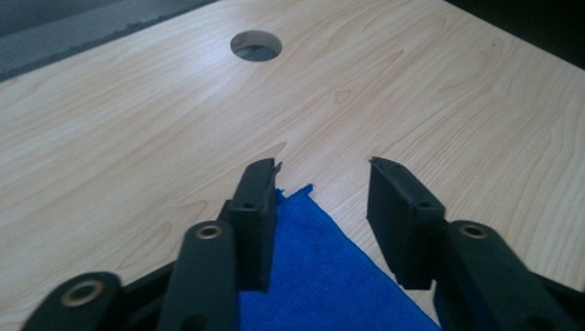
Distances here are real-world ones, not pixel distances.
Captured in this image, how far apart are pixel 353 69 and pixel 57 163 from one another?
0.815ft

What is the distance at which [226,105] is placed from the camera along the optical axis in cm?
24.2

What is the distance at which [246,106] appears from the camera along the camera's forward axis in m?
0.243

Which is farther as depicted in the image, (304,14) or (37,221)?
(304,14)

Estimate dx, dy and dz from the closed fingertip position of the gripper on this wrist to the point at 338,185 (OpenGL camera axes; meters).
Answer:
(0.023, -0.007, -0.098)

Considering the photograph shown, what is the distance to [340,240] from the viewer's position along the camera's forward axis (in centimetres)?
18.6

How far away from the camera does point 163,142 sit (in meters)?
0.216

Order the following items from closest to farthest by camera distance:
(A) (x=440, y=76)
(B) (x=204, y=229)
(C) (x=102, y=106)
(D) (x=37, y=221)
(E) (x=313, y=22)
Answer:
(B) (x=204, y=229) → (D) (x=37, y=221) → (C) (x=102, y=106) → (A) (x=440, y=76) → (E) (x=313, y=22)

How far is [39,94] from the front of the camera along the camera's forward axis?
22.9 centimetres

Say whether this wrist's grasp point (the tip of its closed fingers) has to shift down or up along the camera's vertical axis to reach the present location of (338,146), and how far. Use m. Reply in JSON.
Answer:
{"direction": "up", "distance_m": 0.022}

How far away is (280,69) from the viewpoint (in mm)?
273

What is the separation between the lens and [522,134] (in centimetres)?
25.8

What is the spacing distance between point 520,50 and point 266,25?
0.929 feet

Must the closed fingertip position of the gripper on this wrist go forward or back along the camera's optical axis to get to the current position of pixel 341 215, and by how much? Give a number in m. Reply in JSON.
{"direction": "forward", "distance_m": 0.085}

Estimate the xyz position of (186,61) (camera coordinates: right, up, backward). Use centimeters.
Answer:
(-9.5, 9.3, -26.6)

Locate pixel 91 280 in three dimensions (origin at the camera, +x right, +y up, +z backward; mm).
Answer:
(-38, -22, -57)

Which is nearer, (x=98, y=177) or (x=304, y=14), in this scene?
(x=98, y=177)

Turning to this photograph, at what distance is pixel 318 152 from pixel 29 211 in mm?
188

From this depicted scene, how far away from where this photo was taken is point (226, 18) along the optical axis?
1.011 feet

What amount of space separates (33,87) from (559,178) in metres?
0.420

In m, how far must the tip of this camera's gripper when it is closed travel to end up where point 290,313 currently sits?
0.086

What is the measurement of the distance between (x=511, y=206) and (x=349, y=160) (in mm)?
121

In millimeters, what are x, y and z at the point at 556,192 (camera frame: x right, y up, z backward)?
(202, -21, -228)

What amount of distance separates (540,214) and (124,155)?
0.299 m

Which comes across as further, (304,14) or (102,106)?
(304,14)

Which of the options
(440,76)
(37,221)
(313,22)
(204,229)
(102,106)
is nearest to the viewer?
(204,229)

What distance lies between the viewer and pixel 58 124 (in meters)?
0.216
